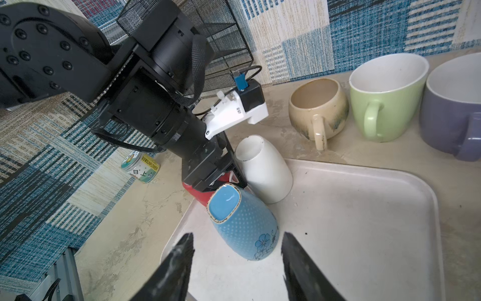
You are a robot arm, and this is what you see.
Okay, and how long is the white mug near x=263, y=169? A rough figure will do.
12 centimeters
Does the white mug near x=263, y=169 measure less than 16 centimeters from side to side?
yes
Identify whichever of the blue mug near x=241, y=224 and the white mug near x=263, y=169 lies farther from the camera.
the white mug
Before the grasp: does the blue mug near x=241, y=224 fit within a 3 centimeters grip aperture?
no
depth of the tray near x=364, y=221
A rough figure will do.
22 centimeters
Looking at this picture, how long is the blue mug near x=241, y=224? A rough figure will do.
12 centimeters
